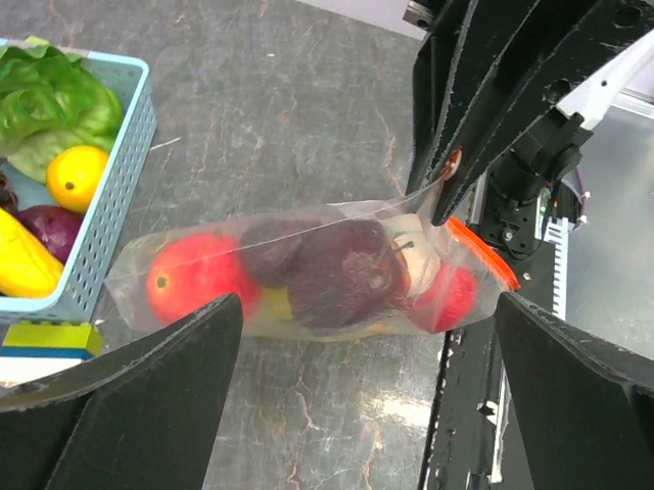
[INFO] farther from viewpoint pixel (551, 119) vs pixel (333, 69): pixel (333, 69)
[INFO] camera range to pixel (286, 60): 66 centimetres
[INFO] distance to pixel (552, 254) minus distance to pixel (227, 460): 13 centimetres
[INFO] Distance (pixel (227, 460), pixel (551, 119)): 45 centimetres
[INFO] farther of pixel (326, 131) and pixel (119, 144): pixel (326, 131)
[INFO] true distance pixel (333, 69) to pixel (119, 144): 34 centimetres
